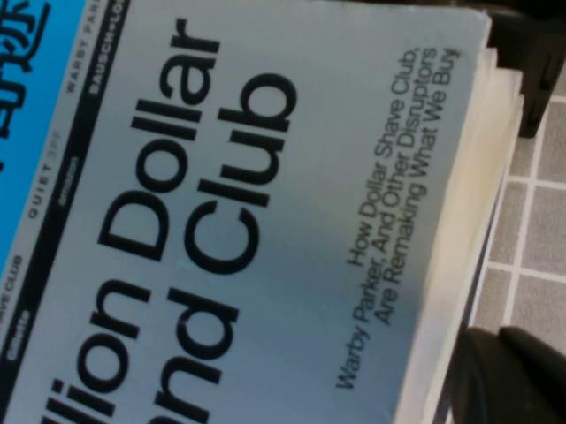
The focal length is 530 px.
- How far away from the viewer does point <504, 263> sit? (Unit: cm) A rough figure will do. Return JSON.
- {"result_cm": 23}
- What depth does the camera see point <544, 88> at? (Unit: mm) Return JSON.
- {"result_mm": 194}
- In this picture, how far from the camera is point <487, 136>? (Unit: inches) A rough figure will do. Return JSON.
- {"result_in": 6}
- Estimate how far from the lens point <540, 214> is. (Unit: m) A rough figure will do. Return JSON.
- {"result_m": 0.23}
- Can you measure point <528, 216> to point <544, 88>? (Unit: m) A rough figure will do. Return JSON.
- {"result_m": 0.06}
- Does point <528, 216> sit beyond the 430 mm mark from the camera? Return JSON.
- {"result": false}
